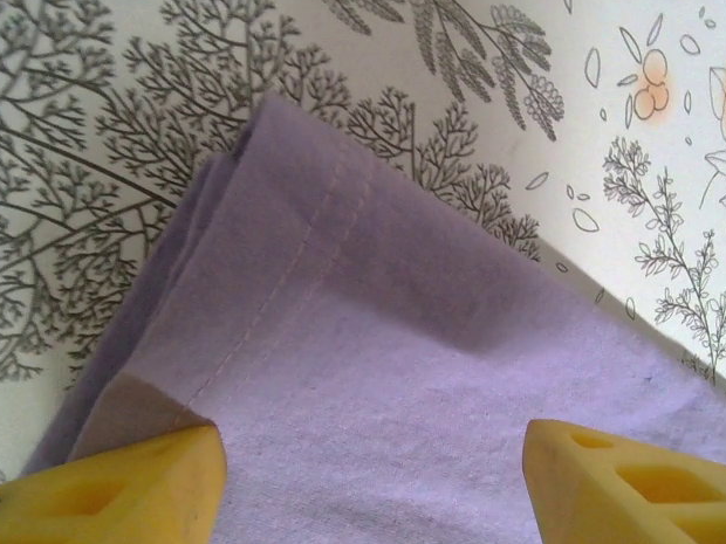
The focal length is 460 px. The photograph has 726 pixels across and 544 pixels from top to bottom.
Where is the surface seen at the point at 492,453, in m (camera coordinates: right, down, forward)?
(0.036, 0.050, 0.124)

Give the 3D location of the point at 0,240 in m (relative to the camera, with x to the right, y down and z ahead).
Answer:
(-0.059, -0.005, 0.074)

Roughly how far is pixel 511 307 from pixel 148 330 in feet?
0.258

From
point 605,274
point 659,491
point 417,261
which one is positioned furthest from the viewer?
point 605,274

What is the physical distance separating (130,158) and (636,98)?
0.125m

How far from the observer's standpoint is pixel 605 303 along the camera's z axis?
0.133m

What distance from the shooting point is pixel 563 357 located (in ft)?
0.397

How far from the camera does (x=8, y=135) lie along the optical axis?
0.071m

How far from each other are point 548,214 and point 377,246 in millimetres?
53

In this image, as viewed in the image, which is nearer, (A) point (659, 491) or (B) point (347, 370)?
(A) point (659, 491)

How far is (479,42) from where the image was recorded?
100 millimetres

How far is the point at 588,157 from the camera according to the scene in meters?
0.119

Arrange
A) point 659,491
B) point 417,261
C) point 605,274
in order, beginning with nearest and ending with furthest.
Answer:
point 659,491, point 417,261, point 605,274

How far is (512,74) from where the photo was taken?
0.105 meters

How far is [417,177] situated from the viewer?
0.331 feet

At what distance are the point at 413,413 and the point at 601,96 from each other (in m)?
0.094

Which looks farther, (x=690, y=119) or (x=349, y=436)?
(x=690, y=119)

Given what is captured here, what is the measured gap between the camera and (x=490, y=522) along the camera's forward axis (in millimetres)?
132

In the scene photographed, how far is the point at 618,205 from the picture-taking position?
0.418 ft

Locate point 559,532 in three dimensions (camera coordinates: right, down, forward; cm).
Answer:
(3.4, 4.5, 7.7)

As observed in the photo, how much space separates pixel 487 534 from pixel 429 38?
0.134 m

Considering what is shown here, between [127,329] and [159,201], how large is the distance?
0.024 m
